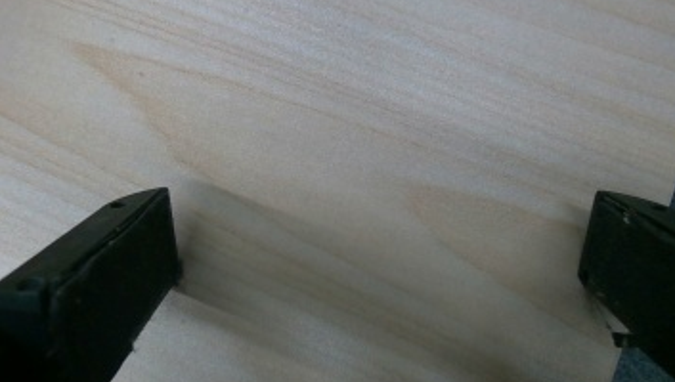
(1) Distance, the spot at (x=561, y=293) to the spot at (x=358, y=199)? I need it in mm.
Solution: 62 millimetres
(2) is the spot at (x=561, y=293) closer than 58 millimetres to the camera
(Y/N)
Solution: N
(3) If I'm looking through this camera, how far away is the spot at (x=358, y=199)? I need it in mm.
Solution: 115 millimetres
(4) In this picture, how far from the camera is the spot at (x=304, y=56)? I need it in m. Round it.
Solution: 0.12 metres
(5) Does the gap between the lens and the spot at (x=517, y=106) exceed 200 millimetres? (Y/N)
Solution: N
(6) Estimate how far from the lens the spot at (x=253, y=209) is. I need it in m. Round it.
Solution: 0.12 metres
